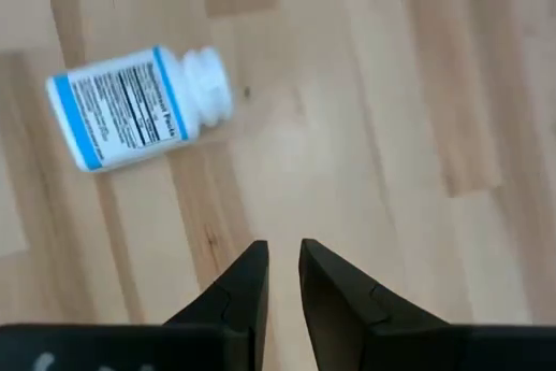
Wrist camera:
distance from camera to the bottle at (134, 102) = 15.7 centimetres.
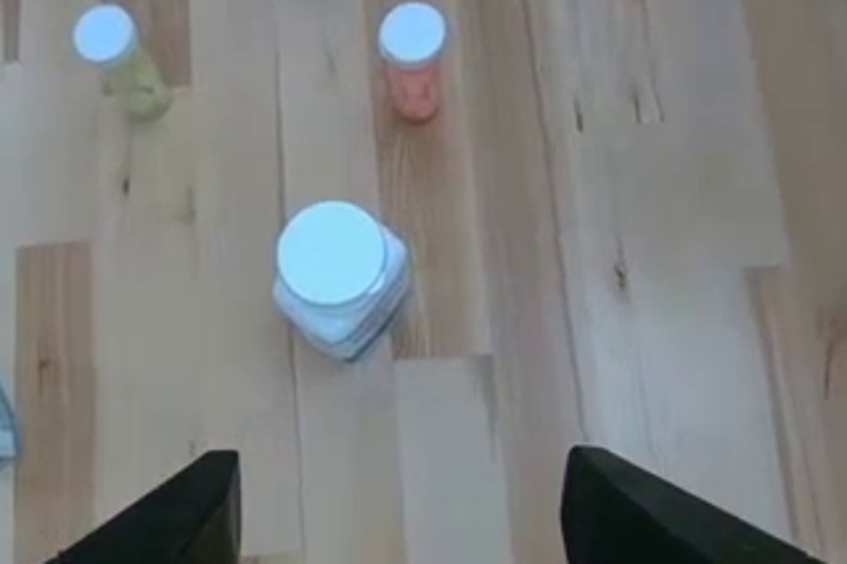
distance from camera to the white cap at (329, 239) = 31.0 centimetres.
